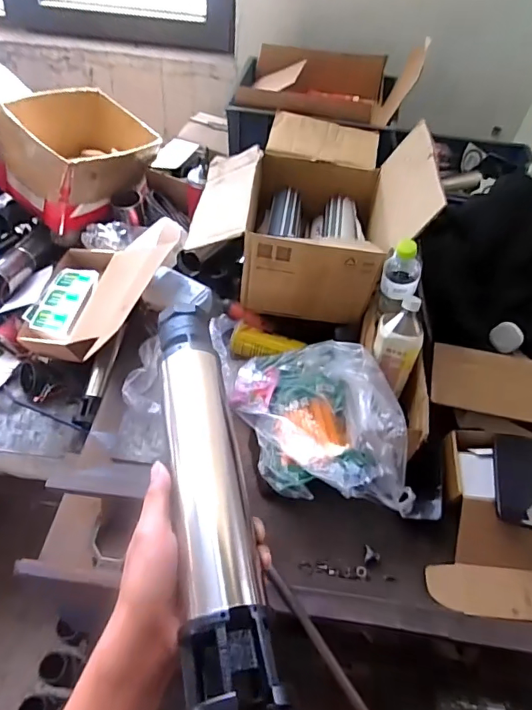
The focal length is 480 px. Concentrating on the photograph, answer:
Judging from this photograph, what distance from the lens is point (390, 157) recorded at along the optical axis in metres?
1.006

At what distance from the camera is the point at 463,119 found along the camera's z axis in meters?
1.537

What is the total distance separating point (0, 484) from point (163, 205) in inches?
37.72

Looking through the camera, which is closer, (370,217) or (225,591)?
(225,591)

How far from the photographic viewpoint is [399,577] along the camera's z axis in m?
0.806

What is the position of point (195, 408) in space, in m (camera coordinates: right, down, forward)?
(-0.064, 0.048, 0.432)

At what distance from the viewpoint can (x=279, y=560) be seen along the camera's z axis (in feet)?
2.663

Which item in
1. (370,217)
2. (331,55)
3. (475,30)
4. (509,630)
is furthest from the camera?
(475,30)

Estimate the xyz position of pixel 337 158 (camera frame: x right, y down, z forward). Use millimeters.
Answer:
(158, -432, 1050)

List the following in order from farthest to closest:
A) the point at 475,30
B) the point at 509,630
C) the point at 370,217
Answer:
the point at 475,30 > the point at 370,217 > the point at 509,630

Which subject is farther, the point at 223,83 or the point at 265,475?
the point at 223,83

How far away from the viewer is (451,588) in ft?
2.594

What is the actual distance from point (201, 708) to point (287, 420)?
612mm

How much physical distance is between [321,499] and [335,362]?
0.799 ft

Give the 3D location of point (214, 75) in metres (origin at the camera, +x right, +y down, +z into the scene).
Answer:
(-0.158, -0.853, 1.460)

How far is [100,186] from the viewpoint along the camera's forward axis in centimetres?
116.4

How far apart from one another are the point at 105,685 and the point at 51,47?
169.6cm

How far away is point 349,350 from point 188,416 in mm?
454

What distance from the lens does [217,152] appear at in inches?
49.17

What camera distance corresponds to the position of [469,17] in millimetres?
1343

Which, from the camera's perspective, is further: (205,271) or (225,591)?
(205,271)

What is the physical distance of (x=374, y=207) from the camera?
105.5 cm

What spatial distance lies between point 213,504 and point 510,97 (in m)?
1.610
